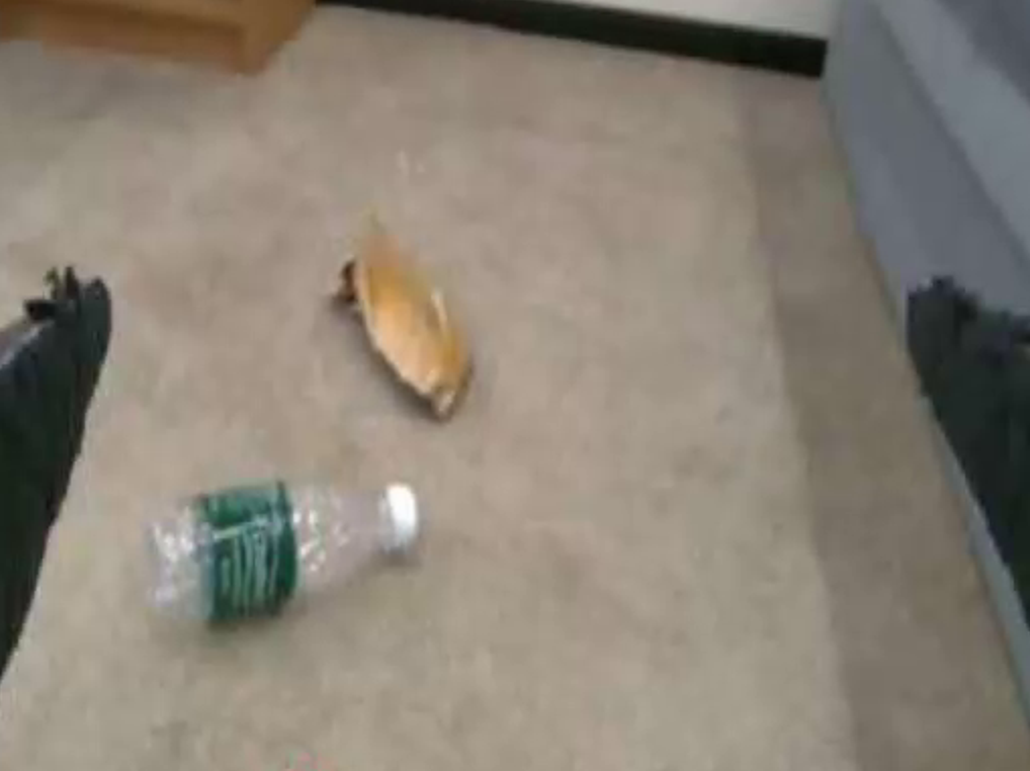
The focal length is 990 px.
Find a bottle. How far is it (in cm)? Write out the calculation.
Location: (239, 551)
Endpoints: (155, 570), (417, 518)
Span in pixels = sqrt((417 - 155)**2 + (570 - 518)**2) = 267 px
Physical span ~ 17.7 cm
Distance = focal length * physical span / span in pixels = 990 * 17.7 / 267 = 65.6 cm
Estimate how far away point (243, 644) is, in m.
0.629
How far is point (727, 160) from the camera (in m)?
1.284
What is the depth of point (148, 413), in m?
0.800
